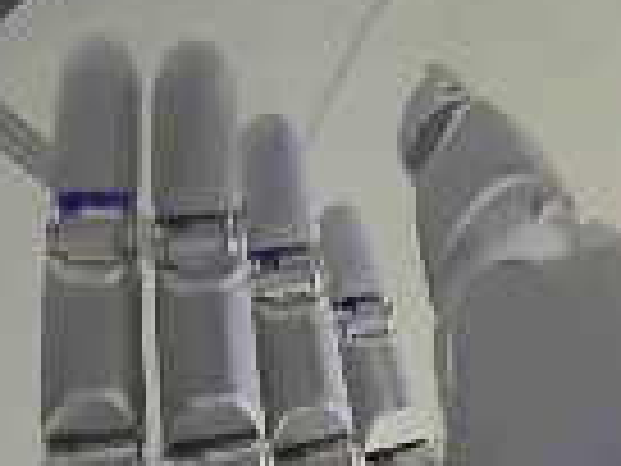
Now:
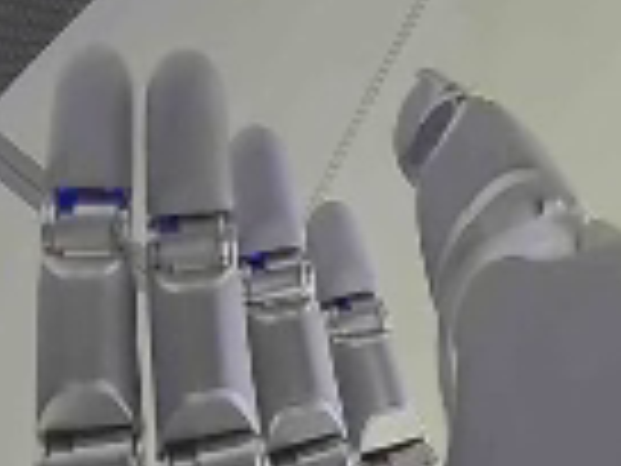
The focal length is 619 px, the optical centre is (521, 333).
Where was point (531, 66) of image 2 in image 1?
[515, 23]
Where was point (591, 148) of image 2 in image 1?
[573, 107]
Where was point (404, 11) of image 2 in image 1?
out of view
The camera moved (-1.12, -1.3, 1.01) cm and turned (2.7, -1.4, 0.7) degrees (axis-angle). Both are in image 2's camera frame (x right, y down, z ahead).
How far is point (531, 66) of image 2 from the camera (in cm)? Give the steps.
Same point in image 1: (515, 23)
Lens distortion: too large to triangulate
Depth: about 123.6 cm
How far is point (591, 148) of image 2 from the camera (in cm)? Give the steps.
Same point in image 1: (573, 107)
Lens distortion: too large to triangulate
Depth: about 132.2 cm
